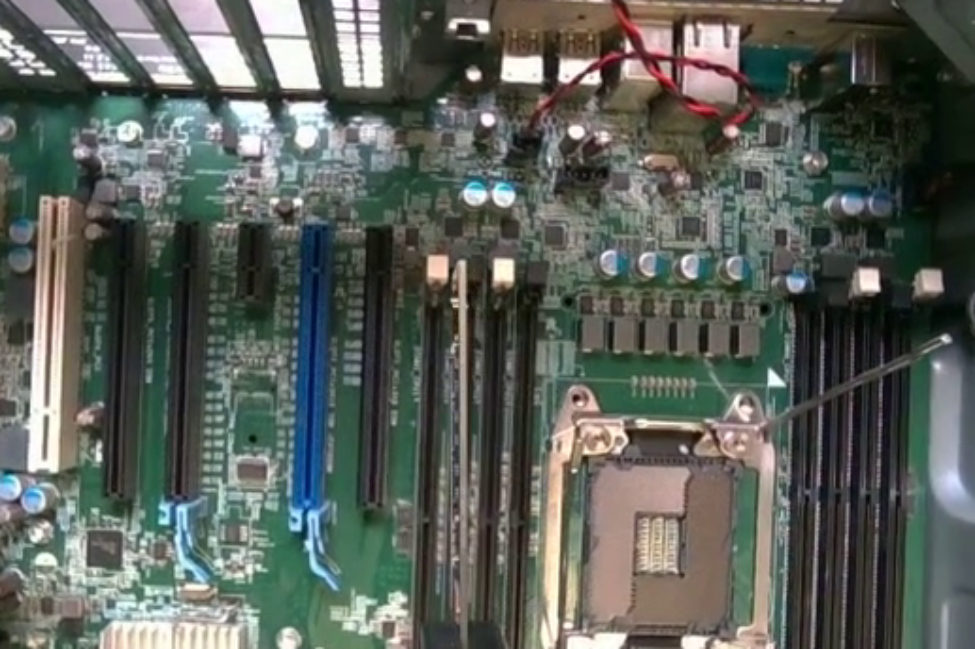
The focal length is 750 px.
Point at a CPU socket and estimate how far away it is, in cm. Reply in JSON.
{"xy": [659, 544], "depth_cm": 24.6}
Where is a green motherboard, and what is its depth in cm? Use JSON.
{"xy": [272, 146], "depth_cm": 24.7}
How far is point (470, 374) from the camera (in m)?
0.245
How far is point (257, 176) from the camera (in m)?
0.246
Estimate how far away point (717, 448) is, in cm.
24.5
